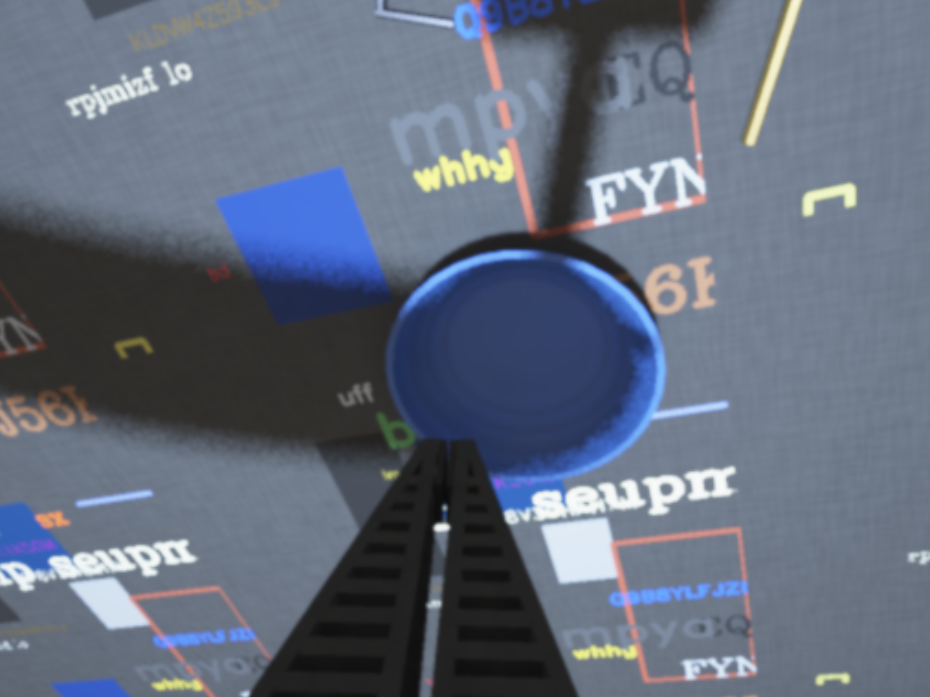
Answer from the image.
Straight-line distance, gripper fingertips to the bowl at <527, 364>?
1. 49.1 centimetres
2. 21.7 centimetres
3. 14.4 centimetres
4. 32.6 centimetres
3
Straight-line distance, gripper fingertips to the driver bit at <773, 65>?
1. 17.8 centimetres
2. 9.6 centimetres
1
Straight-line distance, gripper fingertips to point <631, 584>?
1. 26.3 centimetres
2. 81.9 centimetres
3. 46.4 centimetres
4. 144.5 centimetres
1
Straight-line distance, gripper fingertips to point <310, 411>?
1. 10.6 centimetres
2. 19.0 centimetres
2
